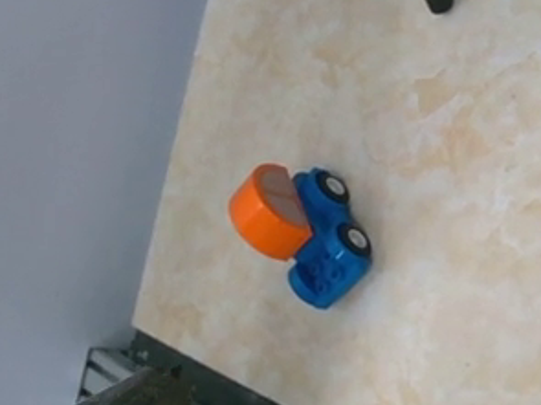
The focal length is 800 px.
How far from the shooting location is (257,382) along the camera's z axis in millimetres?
621

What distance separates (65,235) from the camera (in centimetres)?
81.5

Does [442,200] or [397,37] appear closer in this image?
[442,200]

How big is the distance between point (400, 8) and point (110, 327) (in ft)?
1.509

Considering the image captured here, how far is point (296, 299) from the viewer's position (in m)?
0.603

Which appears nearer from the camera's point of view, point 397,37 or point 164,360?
point 397,37

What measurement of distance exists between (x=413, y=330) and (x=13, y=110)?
1.465 ft

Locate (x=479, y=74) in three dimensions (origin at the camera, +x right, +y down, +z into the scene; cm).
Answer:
(13.4, -8.3, 50.2)

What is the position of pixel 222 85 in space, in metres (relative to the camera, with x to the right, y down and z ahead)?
(-0.039, -0.103, 0.744)

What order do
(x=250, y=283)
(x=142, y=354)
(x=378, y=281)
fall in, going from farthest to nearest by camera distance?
(x=142, y=354) → (x=250, y=283) → (x=378, y=281)

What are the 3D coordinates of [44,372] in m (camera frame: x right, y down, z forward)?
(-0.216, 0.169, 0.822)

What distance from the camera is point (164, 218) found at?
78.1cm

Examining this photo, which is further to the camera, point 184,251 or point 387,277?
point 184,251

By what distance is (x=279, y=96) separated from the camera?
672 millimetres

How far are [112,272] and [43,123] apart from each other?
0.523 feet

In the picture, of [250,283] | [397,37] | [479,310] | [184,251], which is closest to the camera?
[479,310]

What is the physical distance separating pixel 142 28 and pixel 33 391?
36.9cm

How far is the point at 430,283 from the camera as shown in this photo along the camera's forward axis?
1.640 ft

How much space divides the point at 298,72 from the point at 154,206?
26.8 cm

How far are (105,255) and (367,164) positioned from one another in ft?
1.197

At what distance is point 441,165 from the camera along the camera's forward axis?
20.19 inches

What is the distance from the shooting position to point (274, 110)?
2.213 ft

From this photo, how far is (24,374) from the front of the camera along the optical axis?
31.85 inches
